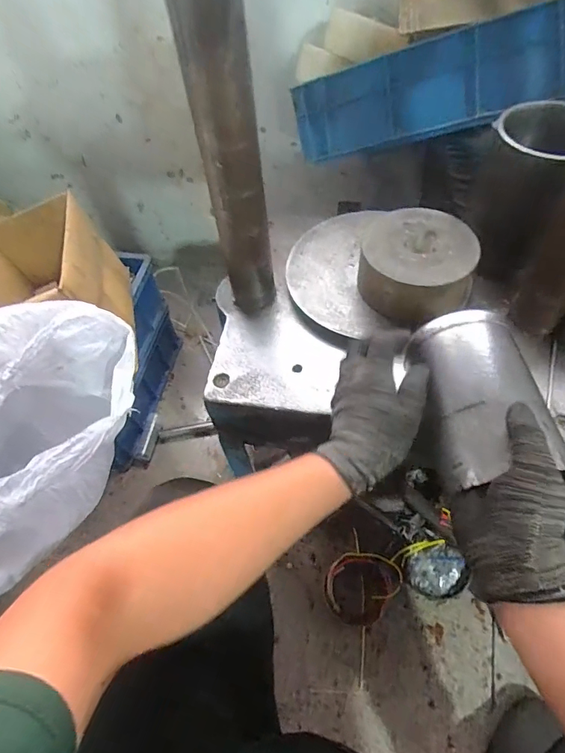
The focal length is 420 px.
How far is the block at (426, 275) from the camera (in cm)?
56.6
